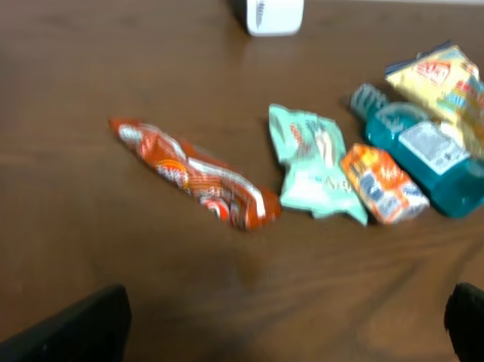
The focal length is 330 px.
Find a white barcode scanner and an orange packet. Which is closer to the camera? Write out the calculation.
White barcode scanner: at (270, 16), depth ~ 46.0 cm
Orange packet: at (393, 198), depth ~ 27.7 cm
Depths: 27.7 < 46.0
Closer: orange packet
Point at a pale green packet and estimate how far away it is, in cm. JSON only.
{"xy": [307, 136], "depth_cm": 30.8}
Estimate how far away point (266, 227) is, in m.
0.27
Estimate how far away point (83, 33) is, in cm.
40.5
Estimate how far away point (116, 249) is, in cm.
23.6
